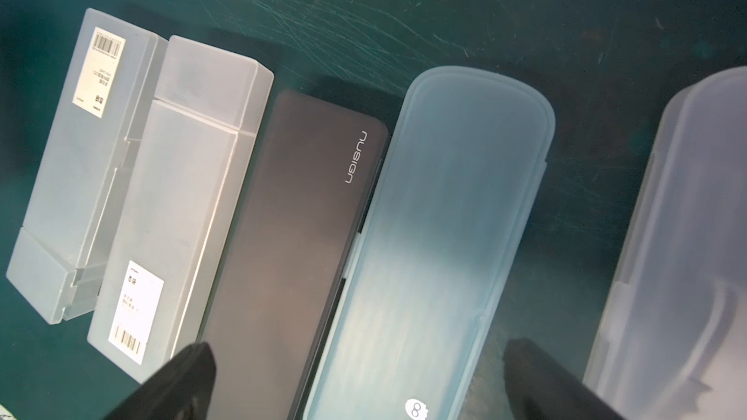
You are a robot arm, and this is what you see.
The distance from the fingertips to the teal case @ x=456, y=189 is 3.9 inches.
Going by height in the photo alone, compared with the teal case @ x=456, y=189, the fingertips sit lower.
